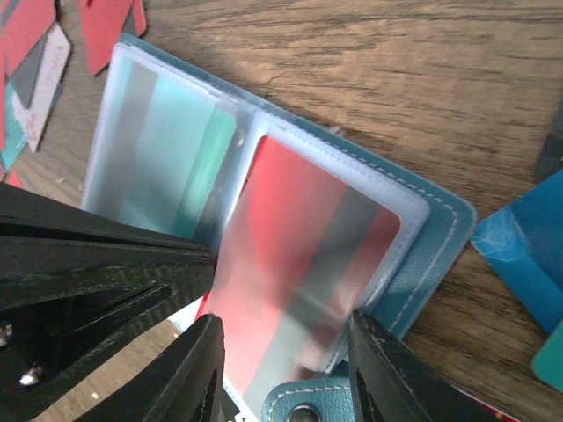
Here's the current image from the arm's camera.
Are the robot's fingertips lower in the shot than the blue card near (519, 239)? Yes.
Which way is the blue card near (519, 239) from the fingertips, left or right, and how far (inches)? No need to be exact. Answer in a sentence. The left/right displacement of the blue card near (519, 239) relative to the tool tip is 2 inches right.
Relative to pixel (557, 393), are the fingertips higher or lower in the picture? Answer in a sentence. The fingertips are higher in the picture.
